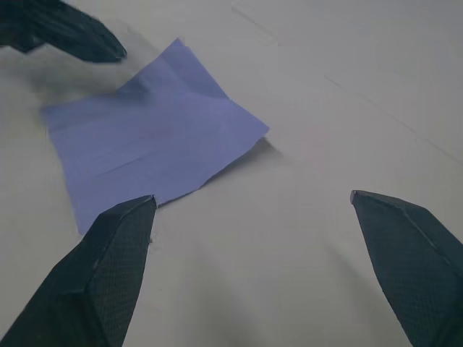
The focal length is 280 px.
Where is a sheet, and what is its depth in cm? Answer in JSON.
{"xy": [151, 144], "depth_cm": 20.9}
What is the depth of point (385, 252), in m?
0.080
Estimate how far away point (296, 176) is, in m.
0.187
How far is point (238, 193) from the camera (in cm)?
18.0
